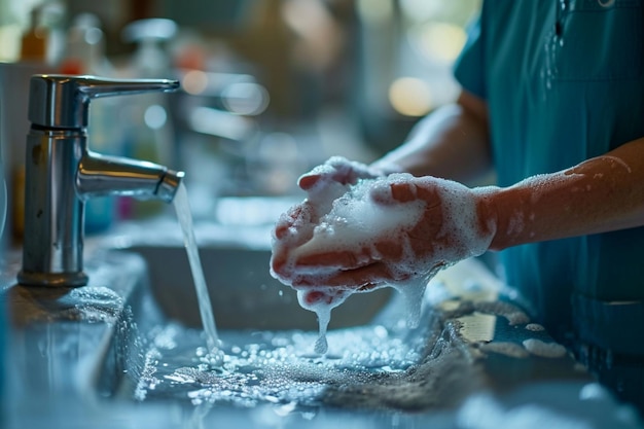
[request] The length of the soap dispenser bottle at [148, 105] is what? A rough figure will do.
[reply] 0.2 m
